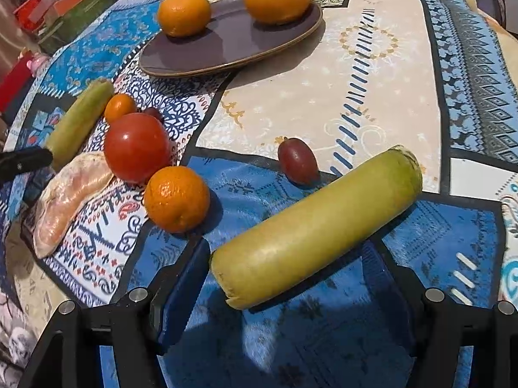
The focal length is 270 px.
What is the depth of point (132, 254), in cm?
13.8
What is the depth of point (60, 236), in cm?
15.1
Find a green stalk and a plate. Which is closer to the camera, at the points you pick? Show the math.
Green stalk: pixel (318, 223), depth ≈ 11.1 cm
Plate: pixel (228, 42), depth ≈ 24.1 cm
Depths: 11.1 < 24.1
Closer to the camera: green stalk
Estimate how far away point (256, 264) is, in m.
0.10
